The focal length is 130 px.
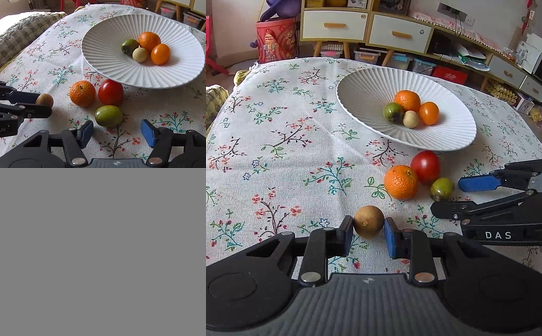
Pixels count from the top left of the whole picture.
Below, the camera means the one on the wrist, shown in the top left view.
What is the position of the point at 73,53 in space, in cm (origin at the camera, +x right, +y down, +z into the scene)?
(-6.0, -6.2, 25.7)

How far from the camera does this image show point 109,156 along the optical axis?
0.135 m

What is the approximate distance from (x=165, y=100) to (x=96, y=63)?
0.110 m

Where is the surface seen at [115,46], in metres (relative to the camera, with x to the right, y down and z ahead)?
(0.022, -0.071, 0.234)

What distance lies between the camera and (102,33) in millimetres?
241

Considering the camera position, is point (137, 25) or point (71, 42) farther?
point (71, 42)

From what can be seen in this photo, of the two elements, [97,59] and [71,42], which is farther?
[71,42]

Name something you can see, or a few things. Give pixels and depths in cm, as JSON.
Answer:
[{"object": "knitted blanket", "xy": [13, 38], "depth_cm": 31.2}, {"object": "green fruit", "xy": [109, 116], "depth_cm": 14.6}]

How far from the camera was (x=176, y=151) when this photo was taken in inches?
4.65

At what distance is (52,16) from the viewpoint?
39.9 centimetres

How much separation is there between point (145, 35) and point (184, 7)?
1022 mm

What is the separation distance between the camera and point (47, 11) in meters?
1.387

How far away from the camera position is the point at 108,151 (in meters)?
0.140

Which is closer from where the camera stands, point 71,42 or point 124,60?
point 124,60

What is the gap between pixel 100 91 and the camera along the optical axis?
6.42 inches

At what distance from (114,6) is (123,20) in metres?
0.149

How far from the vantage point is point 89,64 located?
171 millimetres

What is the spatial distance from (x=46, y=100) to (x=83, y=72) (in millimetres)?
79
